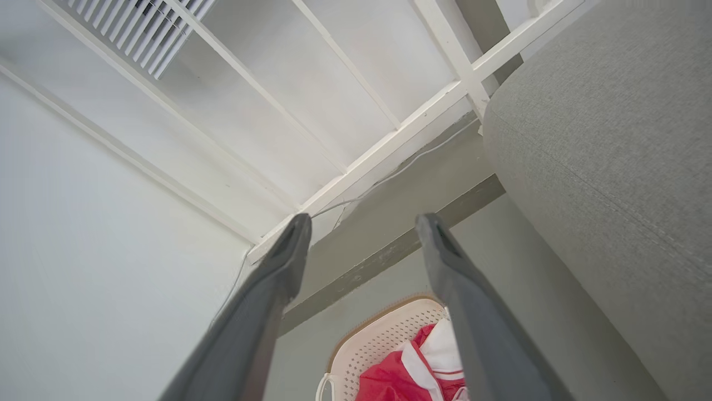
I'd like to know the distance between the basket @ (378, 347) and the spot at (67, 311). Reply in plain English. The estimated distance from the spot at (67, 311) to the basket @ (378, 347) is 30.5 inches.
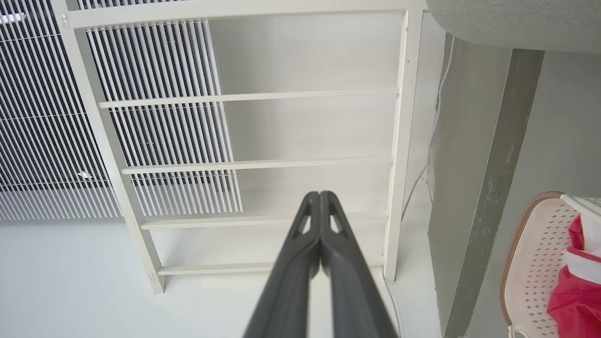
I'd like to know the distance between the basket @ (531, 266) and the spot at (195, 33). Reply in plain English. The estimated distance from the spot at (195, 33) to the basket @ (531, 266) is 36.2 inches.
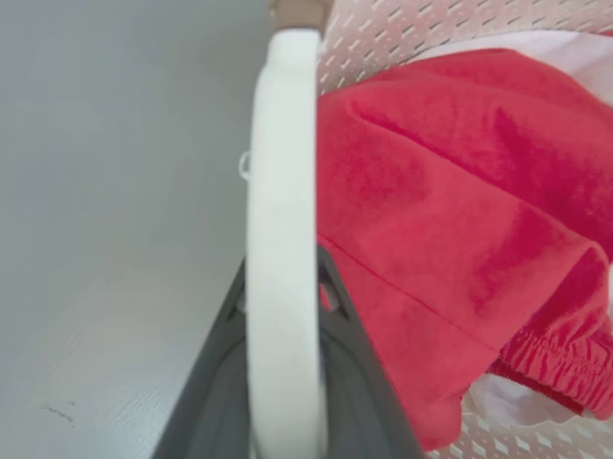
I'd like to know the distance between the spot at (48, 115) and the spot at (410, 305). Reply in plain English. The estimated distance from the spot at (410, 305) to the spot at (48, 115) is 6.9 inches.
